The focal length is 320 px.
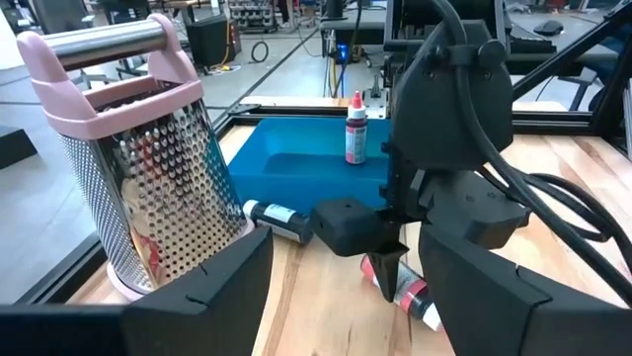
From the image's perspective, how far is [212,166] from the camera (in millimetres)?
325

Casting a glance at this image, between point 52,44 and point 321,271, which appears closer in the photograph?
point 52,44

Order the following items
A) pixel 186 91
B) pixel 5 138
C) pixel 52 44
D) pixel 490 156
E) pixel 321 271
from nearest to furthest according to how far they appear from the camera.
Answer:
pixel 490 156, pixel 52 44, pixel 186 91, pixel 321 271, pixel 5 138

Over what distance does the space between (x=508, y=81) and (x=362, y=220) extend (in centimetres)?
12.8

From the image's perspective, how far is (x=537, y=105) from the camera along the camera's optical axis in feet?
2.265

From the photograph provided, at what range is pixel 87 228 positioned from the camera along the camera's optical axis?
1.758 m

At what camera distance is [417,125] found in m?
0.169

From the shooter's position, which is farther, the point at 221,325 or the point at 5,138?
the point at 5,138

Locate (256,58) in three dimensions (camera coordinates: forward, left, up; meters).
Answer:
(4.390, 0.863, 1.678)

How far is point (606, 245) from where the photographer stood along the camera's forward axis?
1.200 feet

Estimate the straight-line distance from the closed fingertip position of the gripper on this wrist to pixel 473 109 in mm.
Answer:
102

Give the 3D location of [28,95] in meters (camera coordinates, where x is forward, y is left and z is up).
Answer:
(3.635, 3.343, 0.981)

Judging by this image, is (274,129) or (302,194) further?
(274,129)

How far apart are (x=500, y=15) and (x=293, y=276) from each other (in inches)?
11.77

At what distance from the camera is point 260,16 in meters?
5.279

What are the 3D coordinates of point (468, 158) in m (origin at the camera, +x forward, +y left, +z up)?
(0.170, -0.080, 0.012)

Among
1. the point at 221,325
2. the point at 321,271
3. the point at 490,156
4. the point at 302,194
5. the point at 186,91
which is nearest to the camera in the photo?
the point at 221,325

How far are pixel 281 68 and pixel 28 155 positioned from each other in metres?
2.666

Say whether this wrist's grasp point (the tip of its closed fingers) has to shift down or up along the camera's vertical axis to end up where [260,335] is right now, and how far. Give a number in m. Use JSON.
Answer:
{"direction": "down", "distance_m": 0.126}

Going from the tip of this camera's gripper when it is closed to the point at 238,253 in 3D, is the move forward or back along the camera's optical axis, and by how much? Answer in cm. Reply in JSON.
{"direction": "back", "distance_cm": 2.8}

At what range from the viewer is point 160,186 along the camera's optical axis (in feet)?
0.916

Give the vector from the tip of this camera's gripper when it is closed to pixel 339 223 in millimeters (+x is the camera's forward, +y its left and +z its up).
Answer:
(123, -5, -12)

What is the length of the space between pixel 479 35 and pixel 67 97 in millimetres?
263

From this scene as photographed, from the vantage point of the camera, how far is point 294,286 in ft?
1.132

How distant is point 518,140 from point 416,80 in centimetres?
53.2

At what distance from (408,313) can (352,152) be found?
0.933 ft

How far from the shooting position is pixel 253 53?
4.536 meters
